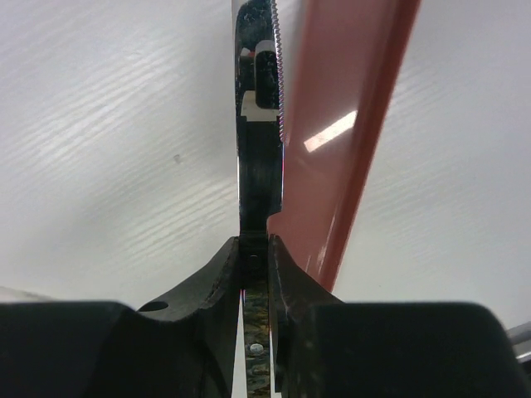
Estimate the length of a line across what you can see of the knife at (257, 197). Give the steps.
Real size ≈ 1.6 cm
Endpoints: (239, 198), (281, 197)
Apparent size = √((281 - 239)² + (198 - 197)²) = 42 px
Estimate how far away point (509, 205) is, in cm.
20.3
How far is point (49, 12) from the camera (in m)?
0.145
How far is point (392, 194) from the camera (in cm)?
19.5
